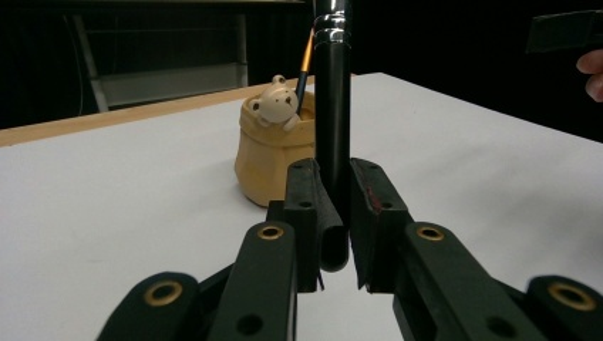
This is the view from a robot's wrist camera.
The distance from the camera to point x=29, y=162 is 0.293 meters.
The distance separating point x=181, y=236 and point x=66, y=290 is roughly 0.072 meters.
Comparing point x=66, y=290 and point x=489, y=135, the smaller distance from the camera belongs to point x=66, y=290.
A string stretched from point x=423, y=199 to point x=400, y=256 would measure 0.241 meters.
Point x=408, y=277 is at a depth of 0.062 meters.
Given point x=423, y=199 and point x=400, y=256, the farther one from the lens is point x=423, y=199.
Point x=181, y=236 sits 0.228 meters from the camera.
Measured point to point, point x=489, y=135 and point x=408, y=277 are 0.428 meters apart.
